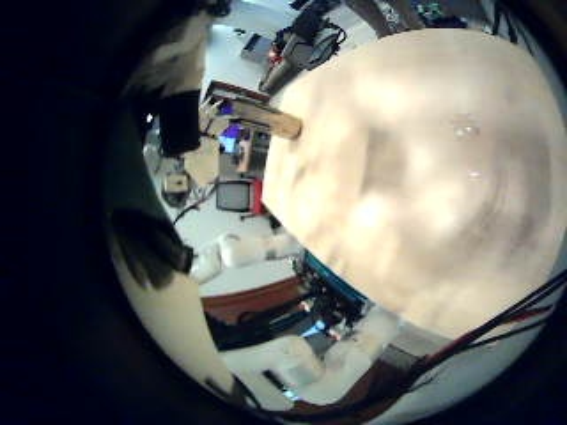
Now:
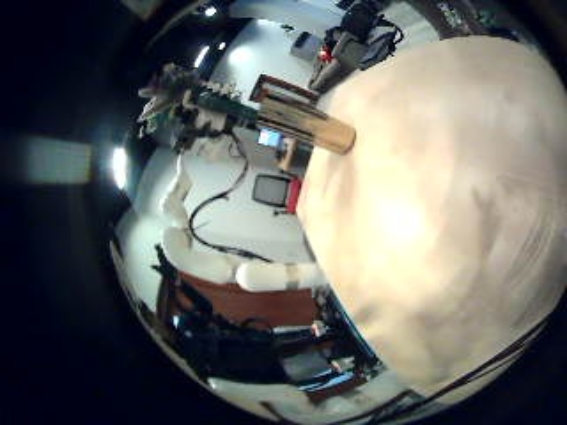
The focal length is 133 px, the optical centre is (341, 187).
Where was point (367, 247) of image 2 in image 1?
[321, 195]
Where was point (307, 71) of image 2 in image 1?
[257, 73]
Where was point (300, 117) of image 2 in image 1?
[259, 113]
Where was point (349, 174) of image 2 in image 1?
[302, 152]
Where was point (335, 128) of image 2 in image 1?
[288, 120]
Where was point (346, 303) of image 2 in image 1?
[318, 251]
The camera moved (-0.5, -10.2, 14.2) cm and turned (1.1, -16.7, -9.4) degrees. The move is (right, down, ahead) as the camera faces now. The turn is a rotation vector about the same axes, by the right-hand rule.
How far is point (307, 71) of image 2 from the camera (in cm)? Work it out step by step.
Match in image 1: (257, 73)
Lens distortion: too large to triangulate
Depth ≈ 296.9 cm
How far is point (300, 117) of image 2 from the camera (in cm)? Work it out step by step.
Match in image 1: (259, 113)
Lens distortion: too large to triangulate
Depth ≈ 32.3 cm
